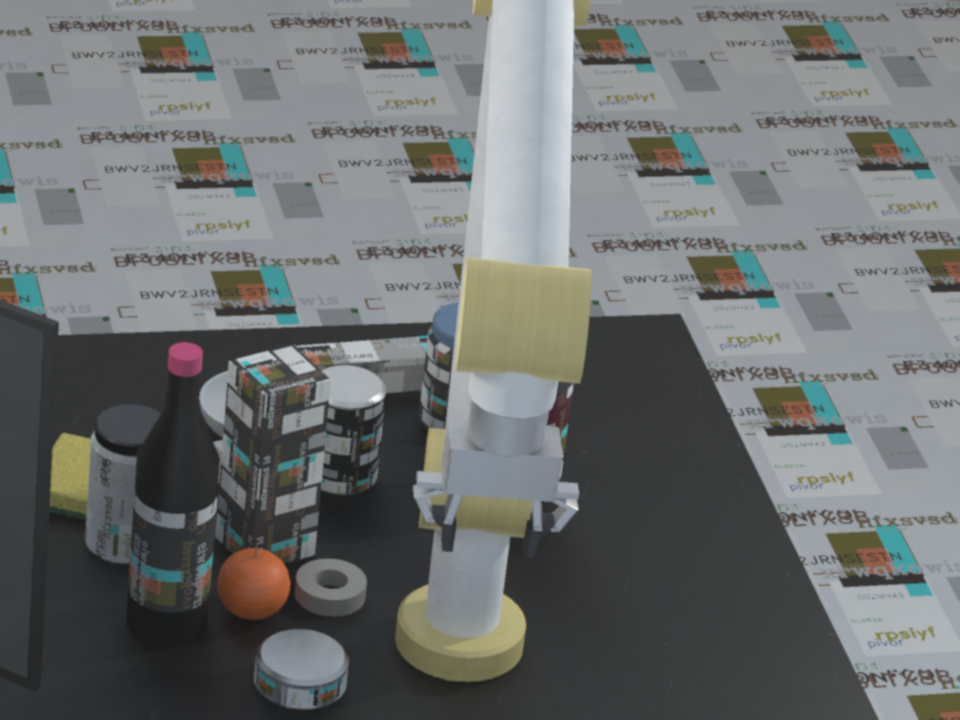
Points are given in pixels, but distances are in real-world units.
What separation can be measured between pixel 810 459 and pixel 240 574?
1753 mm

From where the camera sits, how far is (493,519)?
143.40 inches

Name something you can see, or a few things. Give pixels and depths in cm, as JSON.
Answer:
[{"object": "bottle", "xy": [174, 514], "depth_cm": 364.7}, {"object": "box", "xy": [273, 454], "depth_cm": 377.4}]

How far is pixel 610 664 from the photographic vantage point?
12.375ft

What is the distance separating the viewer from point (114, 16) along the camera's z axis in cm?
622.8

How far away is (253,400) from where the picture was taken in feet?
12.31

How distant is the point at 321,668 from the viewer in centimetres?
366.4

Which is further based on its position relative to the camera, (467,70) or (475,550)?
(467,70)

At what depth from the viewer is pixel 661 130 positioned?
19.989 feet

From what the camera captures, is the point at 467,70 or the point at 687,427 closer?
the point at 687,427

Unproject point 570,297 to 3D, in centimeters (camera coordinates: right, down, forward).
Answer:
(7.1, -4.9, 315.8)

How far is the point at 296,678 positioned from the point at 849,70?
2873 millimetres

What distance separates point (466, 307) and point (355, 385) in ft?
2.60

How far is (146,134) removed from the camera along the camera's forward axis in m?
5.93

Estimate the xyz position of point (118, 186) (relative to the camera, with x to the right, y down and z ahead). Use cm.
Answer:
(-52.1, -25.0, 578.9)

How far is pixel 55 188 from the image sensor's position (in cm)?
576.7

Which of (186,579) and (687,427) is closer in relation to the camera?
(186,579)

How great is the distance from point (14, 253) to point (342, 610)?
1.93 metres
